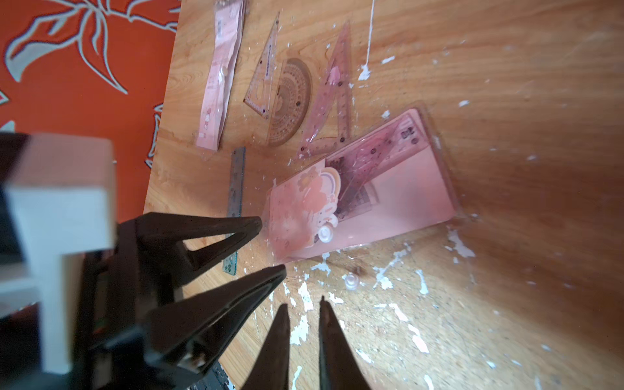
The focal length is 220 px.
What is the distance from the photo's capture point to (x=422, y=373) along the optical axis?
0.465 ft

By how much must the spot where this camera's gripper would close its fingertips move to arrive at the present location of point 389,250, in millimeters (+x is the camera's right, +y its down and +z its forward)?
(62, -8, 68)

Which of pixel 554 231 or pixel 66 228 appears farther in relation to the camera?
pixel 554 231

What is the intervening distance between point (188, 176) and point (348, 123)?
1.109 feet

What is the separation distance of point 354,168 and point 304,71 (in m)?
0.12

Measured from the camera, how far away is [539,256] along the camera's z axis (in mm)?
114

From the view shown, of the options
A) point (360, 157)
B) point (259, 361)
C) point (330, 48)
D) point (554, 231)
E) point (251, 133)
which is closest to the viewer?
point (259, 361)

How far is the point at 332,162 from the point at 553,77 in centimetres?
14.3

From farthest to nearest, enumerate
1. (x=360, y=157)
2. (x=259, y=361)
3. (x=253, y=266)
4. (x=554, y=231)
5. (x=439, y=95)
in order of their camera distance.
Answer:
(x=253, y=266) > (x=360, y=157) > (x=439, y=95) > (x=554, y=231) > (x=259, y=361)

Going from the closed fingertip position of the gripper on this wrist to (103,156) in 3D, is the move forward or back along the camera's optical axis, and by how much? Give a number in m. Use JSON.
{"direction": "back", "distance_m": 0.018}

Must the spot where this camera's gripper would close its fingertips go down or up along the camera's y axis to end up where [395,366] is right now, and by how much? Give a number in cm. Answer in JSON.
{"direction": "down", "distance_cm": 6.4}

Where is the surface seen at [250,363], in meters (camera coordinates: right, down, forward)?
(-0.062, 0.184, 0.248)

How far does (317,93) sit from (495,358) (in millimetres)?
228

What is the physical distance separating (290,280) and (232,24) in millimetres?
361

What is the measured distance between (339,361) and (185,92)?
0.54 metres

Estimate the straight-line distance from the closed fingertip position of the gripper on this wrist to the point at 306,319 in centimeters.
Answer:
12.5

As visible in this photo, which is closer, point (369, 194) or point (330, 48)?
point (369, 194)

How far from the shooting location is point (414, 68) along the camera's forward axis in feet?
0.54

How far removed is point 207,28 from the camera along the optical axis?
16.81 inches

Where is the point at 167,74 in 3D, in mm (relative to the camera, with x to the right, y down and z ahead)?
(-371, -290, 590)

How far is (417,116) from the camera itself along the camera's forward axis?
0.16m

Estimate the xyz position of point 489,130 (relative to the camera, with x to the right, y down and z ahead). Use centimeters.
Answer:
(11.3, -3.4, 13.3)

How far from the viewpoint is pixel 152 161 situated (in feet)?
2.00

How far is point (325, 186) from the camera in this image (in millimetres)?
207

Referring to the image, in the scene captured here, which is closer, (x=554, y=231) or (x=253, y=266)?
(x=554, y=231)

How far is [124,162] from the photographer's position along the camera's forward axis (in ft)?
1.84

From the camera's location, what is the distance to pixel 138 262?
0.393 ft
